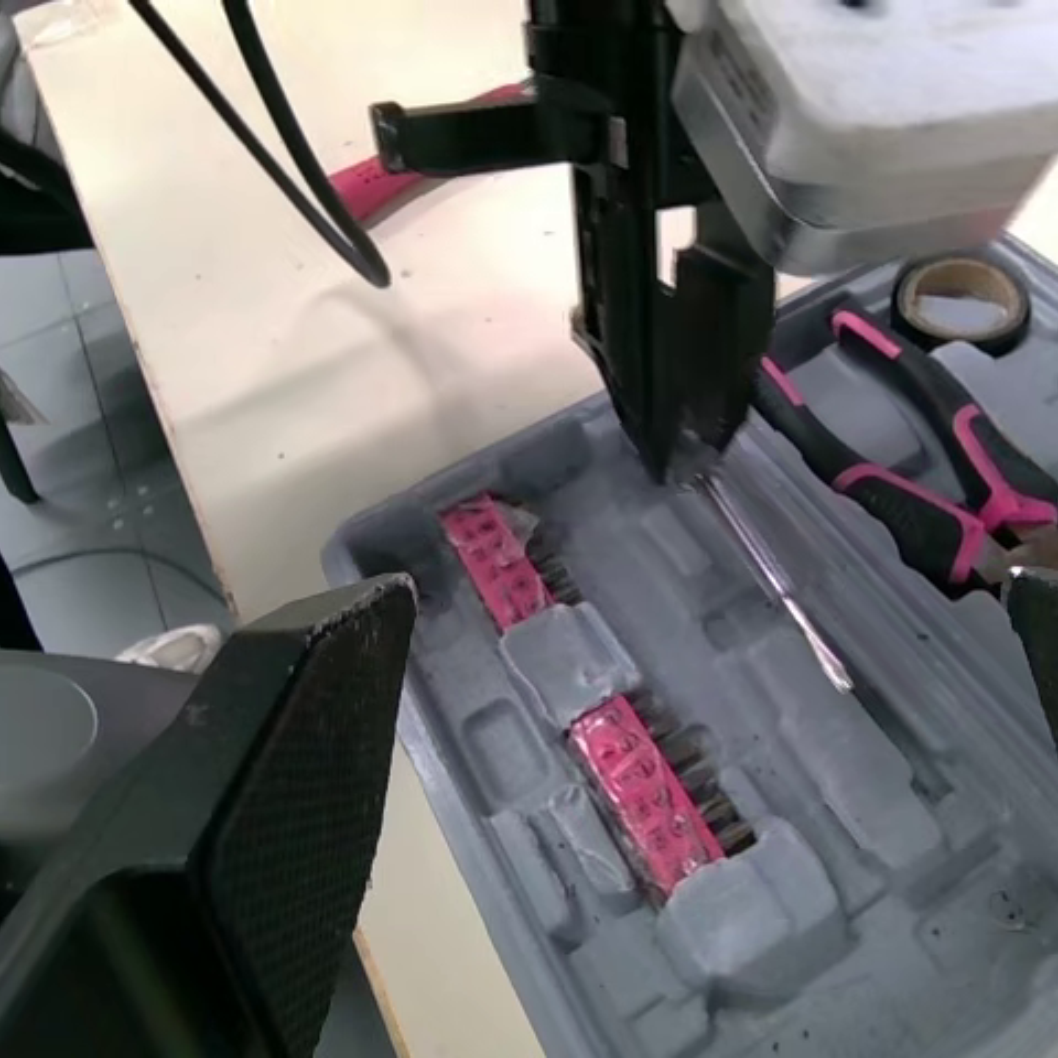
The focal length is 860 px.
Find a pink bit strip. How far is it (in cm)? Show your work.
Position in the image: (594, 739)
Edge pixels: (589, 713), (689, 871)
Apparent span = √((689 − 589)² + (871 − 713)²) = 187 px
Physical span ≈ 4.4 cm
Distance from the camera = focal length × physical span / apparent span = 860 × 4.4 / 187 = 20.2 cm
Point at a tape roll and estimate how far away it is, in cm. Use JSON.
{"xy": [959, 298], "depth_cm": 29.1}
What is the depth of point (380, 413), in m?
0.300
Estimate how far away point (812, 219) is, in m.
0.103
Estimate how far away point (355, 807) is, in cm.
8.0
